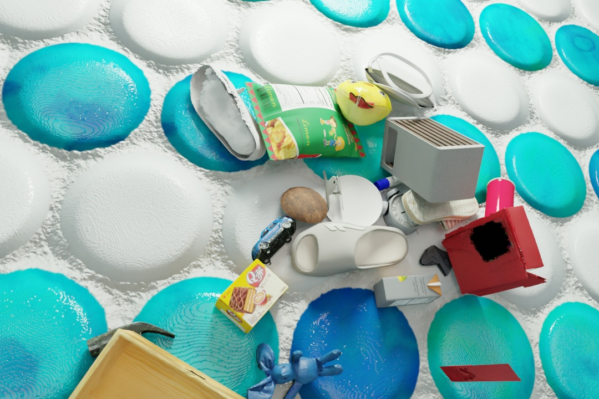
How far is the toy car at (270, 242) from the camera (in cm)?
101.4
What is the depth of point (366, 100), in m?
1.146
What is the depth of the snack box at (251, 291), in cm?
94.7
